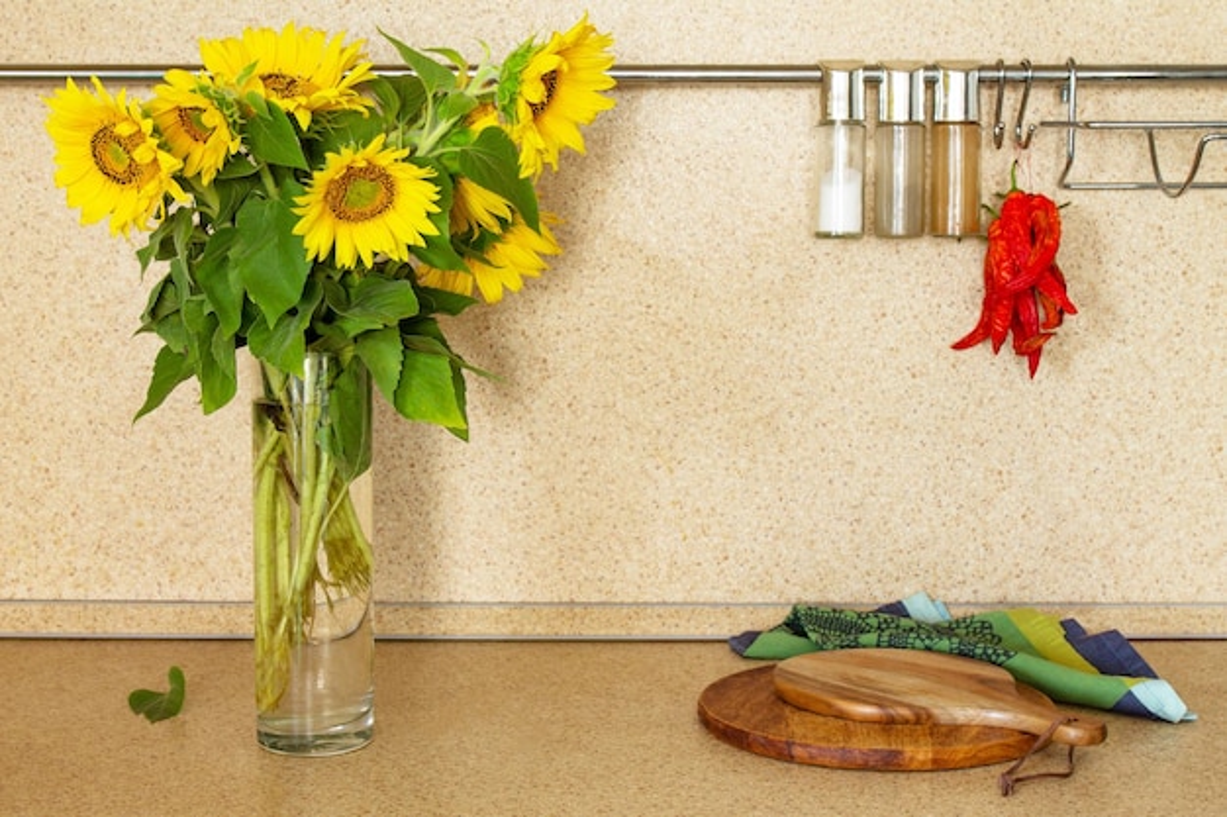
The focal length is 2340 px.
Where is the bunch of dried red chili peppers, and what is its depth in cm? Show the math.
Position in the image: (1022, 277)
Opposite edges: (1016, 169), (1031, 375)
Span in pixels = √((1031 - 1016)² + (375 - 169)²) = 207 px
Physical span ≈ 17.0 cm
Distance = focal length · physical span / span in pixels = 2340 · 17.0 / 207 = 192.2 cm
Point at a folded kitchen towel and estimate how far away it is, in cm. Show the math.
Position in the image: (988, 641)
Opposite edges: (734, 637), (1192, 716)
Span in pixels = √((1192 - 734)² + (716 - 637)²) = 465 px
Physical span ≈ 37.4 cm
Distance = focal length · physical span / span in pixels = 2340 · 37.4 / 465 = 188.2 cm
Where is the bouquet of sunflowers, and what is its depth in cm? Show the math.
Position in the image: (330, 234)
Opposite edges: (265, 698), (441, 51)
Span in pixels = √((441 - 265)² + (698 - 51)²) = 671 px
Physical span ≈ 48.1 cm
Distance = focal length · physical span / span in pixels = 2340 · 48.1 / 671 = 167.7 cm
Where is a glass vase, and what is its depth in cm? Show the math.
Position in the image: (312, 557)
Opposite edges: (312, 353), (312, 753)
Span in pixels = 753 - 353 = 400 px
Physical span ≈ 28.9 cm
Distance = focal length · physical span / span in pixels = 2340 · 28.9 / 400 = 169.1 cm
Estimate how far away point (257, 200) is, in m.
1.658
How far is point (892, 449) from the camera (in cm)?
200.0
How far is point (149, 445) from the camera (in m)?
2.013
